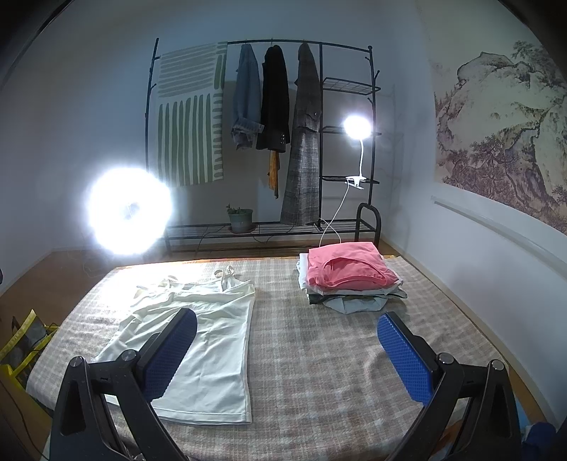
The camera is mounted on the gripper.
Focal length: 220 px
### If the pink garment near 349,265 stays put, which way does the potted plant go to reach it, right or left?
Right.

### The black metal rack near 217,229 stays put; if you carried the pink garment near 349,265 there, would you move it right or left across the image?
Left.

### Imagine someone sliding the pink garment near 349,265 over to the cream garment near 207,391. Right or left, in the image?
Left.

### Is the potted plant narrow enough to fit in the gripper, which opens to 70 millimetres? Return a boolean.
False

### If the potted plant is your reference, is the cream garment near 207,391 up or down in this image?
Down.

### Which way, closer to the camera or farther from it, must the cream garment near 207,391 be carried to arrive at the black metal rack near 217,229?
Farther.

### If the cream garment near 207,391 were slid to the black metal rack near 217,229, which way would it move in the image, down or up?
Up.

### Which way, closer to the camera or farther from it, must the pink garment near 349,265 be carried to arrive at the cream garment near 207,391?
Closer.

